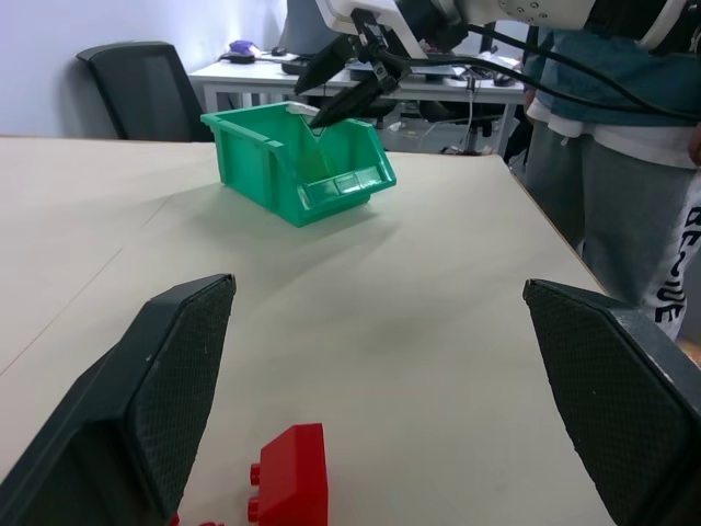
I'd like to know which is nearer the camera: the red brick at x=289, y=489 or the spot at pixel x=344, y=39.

red brick at x=289, y=489

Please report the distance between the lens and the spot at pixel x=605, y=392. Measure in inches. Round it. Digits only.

3

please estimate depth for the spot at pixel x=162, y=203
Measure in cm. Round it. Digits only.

51

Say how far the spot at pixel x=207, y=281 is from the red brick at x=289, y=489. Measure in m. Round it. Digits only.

0.13

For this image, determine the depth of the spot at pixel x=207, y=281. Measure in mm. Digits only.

94

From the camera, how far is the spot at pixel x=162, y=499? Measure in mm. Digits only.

64

